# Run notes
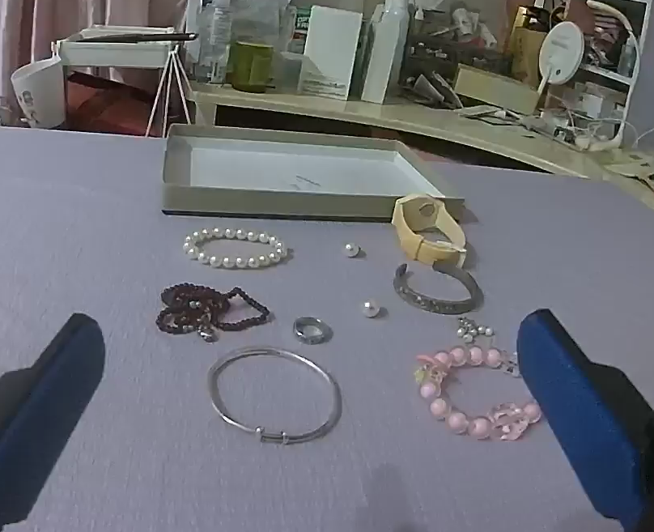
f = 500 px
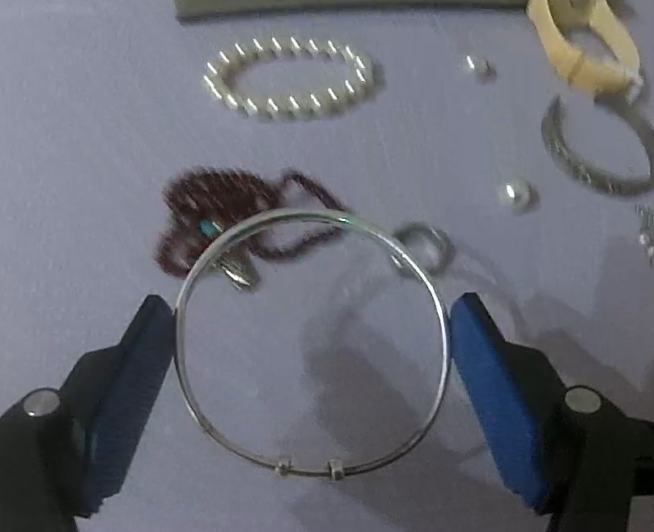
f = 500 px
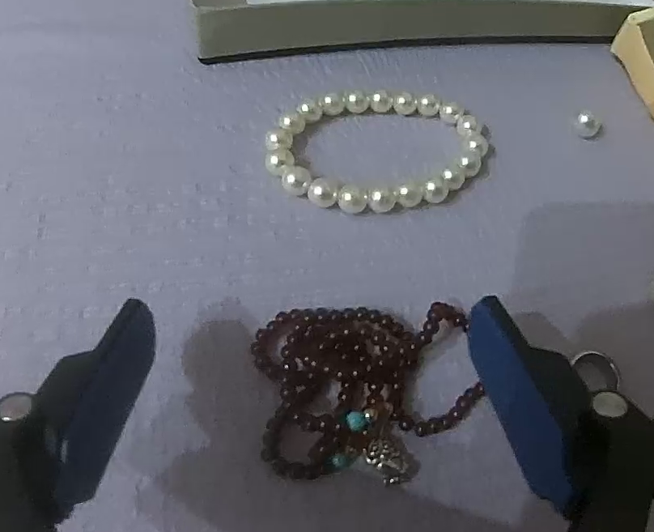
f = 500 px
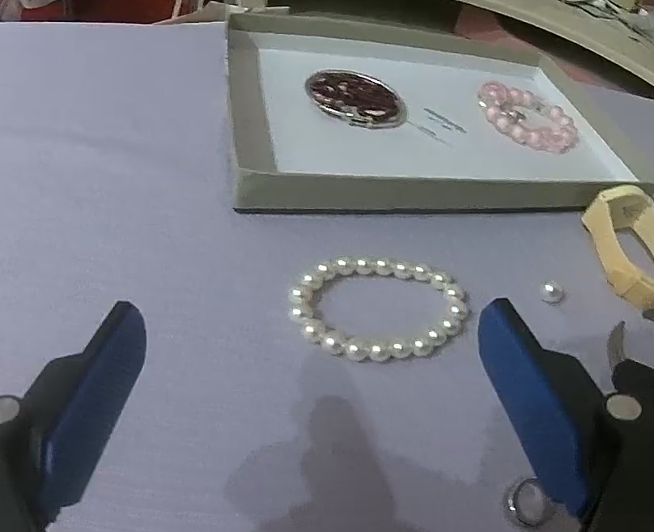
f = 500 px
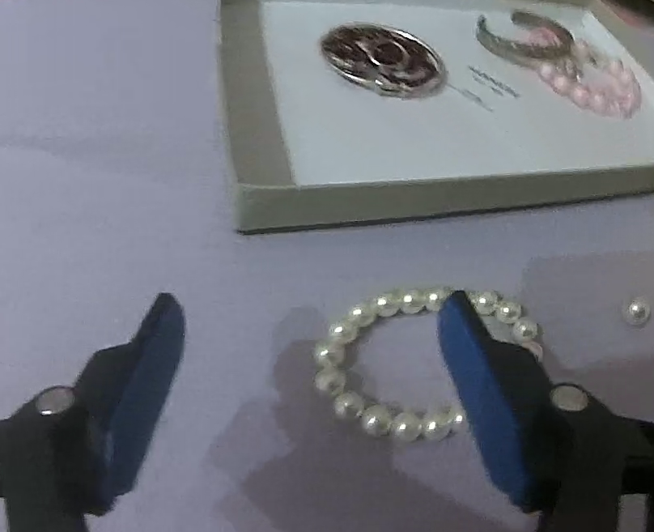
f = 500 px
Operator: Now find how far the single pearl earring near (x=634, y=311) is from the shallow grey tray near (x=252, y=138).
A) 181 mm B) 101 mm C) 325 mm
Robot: A
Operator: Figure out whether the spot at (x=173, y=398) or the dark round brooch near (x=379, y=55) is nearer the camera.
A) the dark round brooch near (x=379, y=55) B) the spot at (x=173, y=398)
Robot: B
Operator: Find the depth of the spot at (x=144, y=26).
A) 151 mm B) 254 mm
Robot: B
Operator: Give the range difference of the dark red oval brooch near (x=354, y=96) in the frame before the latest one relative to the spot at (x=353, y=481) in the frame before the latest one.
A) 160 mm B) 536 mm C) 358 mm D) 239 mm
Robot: A
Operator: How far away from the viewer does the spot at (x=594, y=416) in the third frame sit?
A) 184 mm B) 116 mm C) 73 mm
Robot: C
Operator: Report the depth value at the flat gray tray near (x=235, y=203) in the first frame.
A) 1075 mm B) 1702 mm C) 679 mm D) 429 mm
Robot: D
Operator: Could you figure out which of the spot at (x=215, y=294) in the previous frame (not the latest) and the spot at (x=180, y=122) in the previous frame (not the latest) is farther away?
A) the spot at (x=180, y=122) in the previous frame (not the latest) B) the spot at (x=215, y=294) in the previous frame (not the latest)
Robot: A
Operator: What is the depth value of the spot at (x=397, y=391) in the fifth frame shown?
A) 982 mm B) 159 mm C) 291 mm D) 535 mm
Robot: B
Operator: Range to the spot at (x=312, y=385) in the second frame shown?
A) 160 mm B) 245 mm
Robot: A
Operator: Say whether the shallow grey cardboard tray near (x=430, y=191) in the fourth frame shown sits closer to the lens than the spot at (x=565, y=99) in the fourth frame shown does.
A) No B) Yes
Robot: B
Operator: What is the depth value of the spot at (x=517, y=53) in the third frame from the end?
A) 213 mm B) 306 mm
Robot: A
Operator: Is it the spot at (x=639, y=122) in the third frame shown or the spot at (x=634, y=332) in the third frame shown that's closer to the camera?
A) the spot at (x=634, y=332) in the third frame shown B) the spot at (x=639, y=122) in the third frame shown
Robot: A
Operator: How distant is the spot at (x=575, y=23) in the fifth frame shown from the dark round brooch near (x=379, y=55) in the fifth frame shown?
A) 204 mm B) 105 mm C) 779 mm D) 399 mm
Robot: A
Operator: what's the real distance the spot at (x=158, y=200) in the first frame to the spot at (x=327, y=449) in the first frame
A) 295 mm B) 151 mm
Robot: A
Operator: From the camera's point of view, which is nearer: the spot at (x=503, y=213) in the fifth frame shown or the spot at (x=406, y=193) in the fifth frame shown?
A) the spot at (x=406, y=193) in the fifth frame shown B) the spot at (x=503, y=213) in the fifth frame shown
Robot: A
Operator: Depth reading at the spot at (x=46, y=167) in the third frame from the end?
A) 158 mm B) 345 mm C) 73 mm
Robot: A
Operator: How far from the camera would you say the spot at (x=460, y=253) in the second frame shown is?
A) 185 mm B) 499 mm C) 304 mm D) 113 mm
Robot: A
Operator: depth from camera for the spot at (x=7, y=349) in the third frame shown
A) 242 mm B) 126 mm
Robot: B
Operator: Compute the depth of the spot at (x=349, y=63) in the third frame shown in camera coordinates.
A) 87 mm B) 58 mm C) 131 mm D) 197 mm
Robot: D
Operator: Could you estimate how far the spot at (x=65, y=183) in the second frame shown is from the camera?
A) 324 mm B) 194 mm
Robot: B
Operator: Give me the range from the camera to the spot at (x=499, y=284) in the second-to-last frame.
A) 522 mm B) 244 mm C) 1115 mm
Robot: B
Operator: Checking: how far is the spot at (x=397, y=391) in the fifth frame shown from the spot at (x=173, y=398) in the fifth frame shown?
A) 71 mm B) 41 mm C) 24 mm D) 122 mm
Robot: A
